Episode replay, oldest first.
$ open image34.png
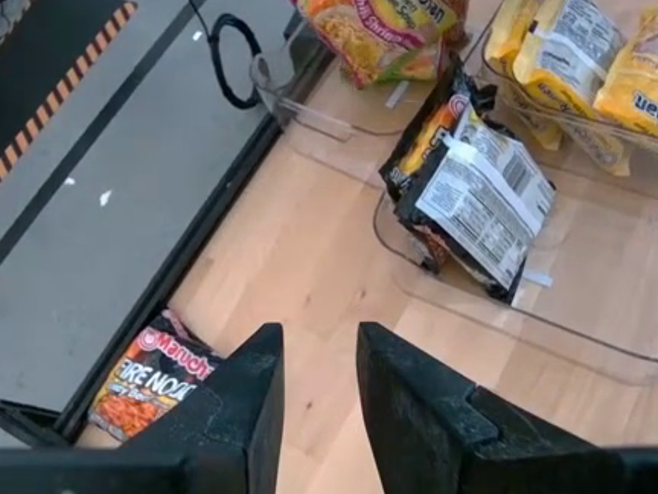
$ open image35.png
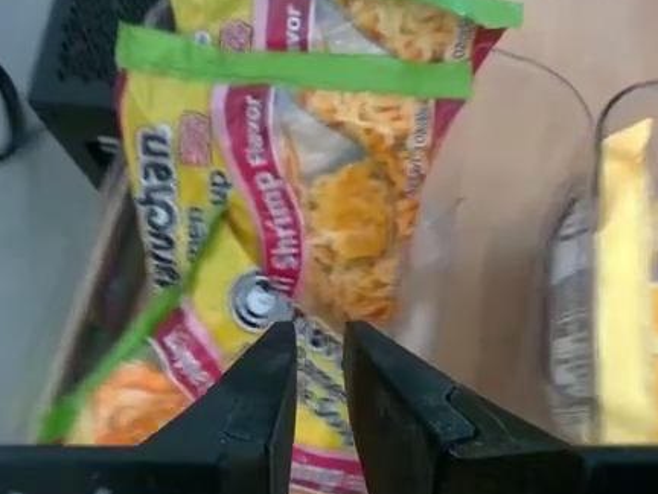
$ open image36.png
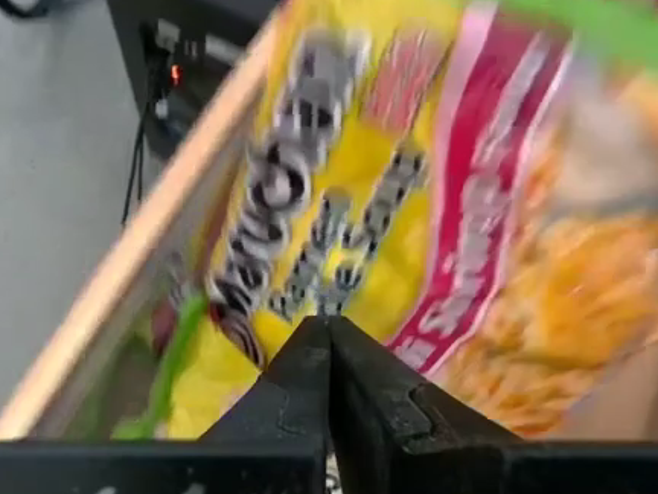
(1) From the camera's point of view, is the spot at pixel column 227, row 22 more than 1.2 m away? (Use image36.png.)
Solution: no
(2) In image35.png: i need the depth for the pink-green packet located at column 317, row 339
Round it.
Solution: It's roughly 0.2 m from the lens.
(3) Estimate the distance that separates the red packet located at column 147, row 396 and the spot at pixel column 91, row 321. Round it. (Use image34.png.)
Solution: That's roughly 1.1 m.
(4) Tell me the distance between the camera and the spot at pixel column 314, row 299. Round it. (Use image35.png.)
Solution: The depth is 0.2 m.
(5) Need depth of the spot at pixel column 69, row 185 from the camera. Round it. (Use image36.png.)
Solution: Roughly 0.9 m from the viewpoint.
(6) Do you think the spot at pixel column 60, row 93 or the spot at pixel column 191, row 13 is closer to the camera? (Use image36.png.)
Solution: The spot at pixel column 191, row 13 is in front.
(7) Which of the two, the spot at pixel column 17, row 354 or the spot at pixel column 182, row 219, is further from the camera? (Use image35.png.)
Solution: Looks like the spot at pixel column 17, row 354.
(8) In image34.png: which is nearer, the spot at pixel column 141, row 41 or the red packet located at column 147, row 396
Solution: Should be the red packet located at column 147, row 396.
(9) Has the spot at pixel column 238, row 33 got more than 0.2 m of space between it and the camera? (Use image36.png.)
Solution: yes
